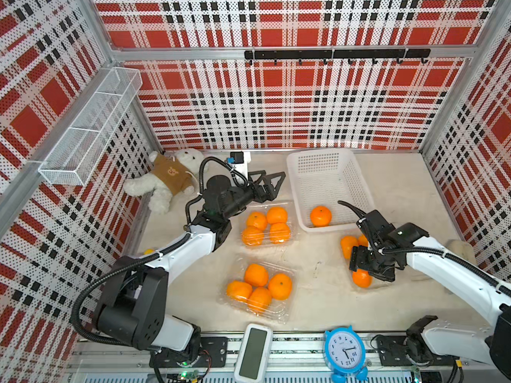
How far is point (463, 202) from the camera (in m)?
1.02
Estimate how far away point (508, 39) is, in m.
0.82
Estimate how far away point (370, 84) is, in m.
1.04
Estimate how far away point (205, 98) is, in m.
1.07
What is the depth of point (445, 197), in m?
1.13
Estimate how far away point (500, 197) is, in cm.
85.2
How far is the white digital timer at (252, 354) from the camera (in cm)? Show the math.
Real size ~ 7.6 cm
Endpoints: (238, 352), (267, 357)
Size in pixels = sqrt((267 - 238)**2 + (357 - 352)**2) = 29 px
Focal length ~ 280 px
Depth = focal length * real size / size in pixels = 280 * 7.6 / 29 = 73.4 cm
